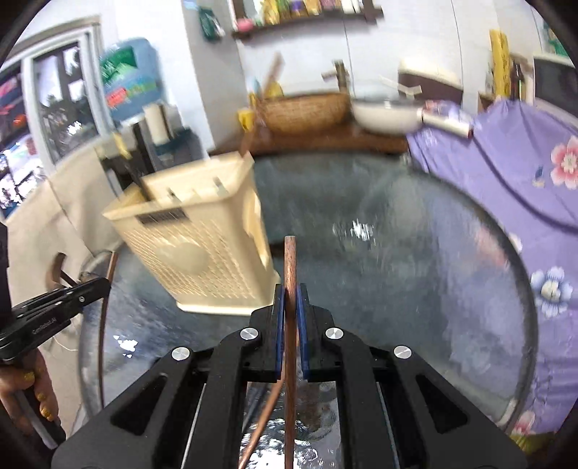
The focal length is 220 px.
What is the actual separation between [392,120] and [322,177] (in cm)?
37.0

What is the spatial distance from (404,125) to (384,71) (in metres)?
0.48

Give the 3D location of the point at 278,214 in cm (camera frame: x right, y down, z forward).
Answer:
(-1.8, -3.4, 39.1)

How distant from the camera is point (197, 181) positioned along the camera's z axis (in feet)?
0.68

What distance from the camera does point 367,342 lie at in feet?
0.62

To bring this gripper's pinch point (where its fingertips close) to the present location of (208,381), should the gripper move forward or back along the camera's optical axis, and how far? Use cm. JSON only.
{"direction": "back", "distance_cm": 7.6}

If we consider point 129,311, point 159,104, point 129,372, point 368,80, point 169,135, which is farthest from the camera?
point 368,80

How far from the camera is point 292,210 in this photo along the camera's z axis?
39.3 cm

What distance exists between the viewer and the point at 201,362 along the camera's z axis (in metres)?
0.07

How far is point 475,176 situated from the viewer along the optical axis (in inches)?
18.08

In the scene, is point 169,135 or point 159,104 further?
point 169,135

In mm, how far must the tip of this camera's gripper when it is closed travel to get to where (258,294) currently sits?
96

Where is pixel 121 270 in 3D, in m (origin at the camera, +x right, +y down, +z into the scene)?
(-0.330, 0.073, 0.344)

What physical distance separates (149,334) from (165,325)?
0.03 metres

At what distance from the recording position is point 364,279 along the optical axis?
25.2 centimetres

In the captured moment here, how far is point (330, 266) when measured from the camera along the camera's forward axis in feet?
0.91

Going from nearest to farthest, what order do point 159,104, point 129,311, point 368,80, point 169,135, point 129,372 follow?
1. point 129,372
2. point 129,311
3. point 159,104
4. point 169,135
5. point 368,80

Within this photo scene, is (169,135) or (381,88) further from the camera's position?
(381,88)

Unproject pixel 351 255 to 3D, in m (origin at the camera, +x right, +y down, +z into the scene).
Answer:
(0.083, 0.030, 0.285)

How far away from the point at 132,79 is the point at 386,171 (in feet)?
3.32

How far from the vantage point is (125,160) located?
189 millimetres

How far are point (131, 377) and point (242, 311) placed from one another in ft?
0.59

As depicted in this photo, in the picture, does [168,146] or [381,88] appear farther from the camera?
[381,88]

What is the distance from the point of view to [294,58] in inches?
34.78

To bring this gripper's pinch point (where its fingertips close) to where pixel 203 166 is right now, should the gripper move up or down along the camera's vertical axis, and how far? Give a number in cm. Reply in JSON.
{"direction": "up", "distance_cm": 10.1}

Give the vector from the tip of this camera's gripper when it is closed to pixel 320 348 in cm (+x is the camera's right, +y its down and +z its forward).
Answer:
(1.0, 0.5, -5.7)

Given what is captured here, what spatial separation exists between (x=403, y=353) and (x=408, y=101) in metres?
0.79
